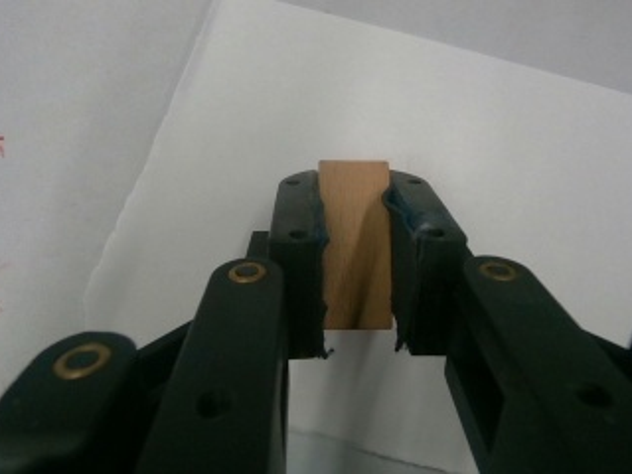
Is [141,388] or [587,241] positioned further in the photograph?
[587,241]

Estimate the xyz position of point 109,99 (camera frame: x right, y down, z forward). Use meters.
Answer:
(-0.056, -0.038, 0.118)

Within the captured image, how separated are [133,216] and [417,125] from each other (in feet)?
0.26

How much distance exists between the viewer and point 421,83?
0.384ft

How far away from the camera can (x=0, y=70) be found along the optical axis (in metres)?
0.12

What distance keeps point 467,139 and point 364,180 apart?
0.119ft

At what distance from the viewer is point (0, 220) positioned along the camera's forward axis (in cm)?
11.5

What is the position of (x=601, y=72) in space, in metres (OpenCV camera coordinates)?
(0.080, -0.046, 0.117)

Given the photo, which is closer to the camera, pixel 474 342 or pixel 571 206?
pixel 474 342

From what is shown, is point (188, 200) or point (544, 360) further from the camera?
point (188, 200)

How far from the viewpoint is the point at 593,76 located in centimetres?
11.7

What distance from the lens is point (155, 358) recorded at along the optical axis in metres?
0.07

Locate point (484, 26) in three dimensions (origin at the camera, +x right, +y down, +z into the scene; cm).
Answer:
(4.7, -5.9, 11.9)

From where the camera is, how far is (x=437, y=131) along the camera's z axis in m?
0.12

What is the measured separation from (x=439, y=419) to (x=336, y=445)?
0.03 meters

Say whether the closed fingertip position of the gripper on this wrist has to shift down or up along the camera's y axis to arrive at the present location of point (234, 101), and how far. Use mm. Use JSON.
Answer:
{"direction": "up", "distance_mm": 32}

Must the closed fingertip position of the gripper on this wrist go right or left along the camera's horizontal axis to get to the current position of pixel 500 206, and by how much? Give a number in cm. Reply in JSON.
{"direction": "right", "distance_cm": 4.2}

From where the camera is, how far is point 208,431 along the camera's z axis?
49 mm

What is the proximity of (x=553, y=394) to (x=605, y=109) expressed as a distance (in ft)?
0.32

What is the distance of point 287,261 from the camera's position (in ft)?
0.27

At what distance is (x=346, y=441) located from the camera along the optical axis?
4.24 inches

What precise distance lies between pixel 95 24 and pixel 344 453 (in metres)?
0.13

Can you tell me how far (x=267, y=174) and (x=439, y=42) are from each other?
0.06 metres

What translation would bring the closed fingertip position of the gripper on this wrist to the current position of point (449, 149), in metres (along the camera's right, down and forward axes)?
(0.028, -0.019, 0.007)

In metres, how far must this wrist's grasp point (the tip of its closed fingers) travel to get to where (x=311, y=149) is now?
0.02
